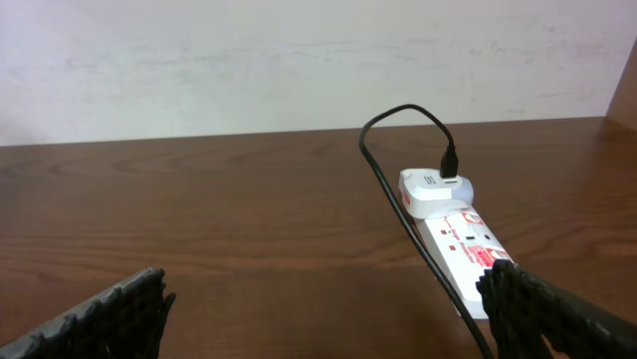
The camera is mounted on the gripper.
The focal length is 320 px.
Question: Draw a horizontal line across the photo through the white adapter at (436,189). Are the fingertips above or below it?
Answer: below

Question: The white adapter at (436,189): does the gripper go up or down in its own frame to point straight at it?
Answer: down

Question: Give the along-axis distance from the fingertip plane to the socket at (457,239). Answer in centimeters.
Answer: 18.6 centimeters

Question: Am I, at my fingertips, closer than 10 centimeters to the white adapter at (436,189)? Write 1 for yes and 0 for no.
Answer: 0

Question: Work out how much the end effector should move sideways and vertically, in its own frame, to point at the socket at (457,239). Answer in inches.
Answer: right 5.3 inches, then down 4.4 inches

